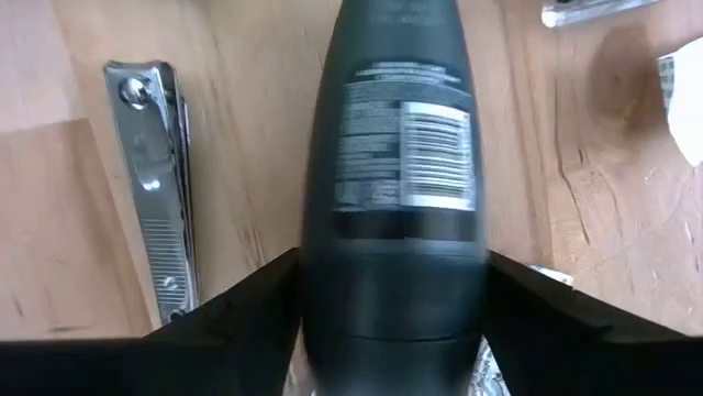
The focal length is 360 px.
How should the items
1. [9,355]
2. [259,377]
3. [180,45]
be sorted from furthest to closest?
[180,45] > [259,377] > [9,355]

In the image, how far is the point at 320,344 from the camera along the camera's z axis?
0.077m

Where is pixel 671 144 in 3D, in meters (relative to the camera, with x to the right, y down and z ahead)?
(0.085, -0.014, 0.096)

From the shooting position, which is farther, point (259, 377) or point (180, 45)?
point (180, 45)

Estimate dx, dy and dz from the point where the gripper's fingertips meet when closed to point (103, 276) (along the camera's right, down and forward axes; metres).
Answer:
(-0.090, 0.006, 0.001)

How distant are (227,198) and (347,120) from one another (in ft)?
0.158

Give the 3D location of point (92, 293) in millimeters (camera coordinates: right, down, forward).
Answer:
(-84, 30, 111)

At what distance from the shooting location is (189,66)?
9.8 cm

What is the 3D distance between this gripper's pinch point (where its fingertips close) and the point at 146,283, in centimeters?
7.7

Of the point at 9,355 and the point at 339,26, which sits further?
the point at 339,26

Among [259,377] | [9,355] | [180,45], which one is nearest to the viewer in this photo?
[9,355]

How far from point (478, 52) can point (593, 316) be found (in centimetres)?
6.8

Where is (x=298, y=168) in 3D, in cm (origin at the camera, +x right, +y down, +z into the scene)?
(-1.7, -0.8, 10.1)

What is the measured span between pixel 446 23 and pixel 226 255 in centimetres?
8.6

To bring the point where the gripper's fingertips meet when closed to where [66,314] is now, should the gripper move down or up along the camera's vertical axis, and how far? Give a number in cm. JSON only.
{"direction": "down", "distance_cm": 1.9}

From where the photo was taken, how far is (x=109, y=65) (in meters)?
0.085

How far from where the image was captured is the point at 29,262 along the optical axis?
4.35 inches

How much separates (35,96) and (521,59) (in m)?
0.136

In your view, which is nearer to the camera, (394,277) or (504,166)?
(394,277)

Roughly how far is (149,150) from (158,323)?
0.057 meters

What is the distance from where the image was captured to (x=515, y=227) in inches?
4.01

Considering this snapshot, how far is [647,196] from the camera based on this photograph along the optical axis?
0.099m

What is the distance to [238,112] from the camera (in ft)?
0.325

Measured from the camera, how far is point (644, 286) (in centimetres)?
10.3

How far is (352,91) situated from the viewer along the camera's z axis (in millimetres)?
77

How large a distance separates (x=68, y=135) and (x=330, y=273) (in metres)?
0.090

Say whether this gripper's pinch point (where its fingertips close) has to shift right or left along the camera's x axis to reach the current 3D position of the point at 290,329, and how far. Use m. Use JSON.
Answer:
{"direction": "left", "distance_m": 0.027}
